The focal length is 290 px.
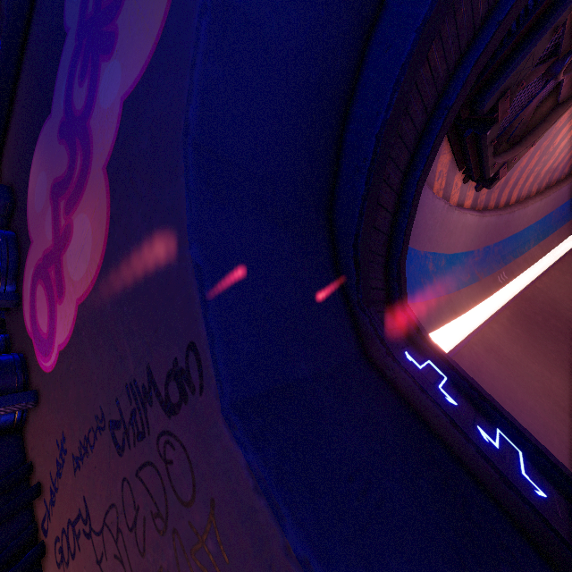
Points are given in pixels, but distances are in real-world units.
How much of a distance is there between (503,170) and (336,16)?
8739 millimetres

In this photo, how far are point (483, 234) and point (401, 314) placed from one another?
1129 cm

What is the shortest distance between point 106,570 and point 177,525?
4.85 ft

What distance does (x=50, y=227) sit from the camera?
4480 mm

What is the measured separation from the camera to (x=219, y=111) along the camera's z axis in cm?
260

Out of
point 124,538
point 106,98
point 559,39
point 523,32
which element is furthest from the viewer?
point 559,39

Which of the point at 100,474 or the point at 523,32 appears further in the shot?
the point at 523,32

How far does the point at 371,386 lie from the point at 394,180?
3942 mm

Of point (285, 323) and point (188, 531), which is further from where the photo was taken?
point (285, 323)

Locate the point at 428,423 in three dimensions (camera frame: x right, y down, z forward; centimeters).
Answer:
(173, 166, 346)

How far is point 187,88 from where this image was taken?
7.80 ft

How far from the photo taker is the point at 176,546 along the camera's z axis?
214 cm

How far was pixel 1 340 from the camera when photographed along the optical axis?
5621 mm

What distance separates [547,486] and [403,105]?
19.1 feet

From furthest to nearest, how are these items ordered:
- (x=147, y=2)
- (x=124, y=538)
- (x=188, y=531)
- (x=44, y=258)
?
(x=44, y=258)
(x=147, y=2)
(x=124, y=538)
(x=188, y=531)

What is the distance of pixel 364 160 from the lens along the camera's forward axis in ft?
13.6

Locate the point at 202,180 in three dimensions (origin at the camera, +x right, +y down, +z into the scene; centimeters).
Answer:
(-72, -91, 246)

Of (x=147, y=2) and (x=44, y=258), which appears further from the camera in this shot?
(x=44, y=258)

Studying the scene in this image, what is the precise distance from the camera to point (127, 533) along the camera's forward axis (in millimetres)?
2582

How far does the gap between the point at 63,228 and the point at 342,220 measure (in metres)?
4.04

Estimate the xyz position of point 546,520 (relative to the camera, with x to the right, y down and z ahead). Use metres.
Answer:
(2.56, 2.30, 2.81)

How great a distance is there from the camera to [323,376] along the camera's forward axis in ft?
9.59

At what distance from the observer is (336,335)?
138 inches
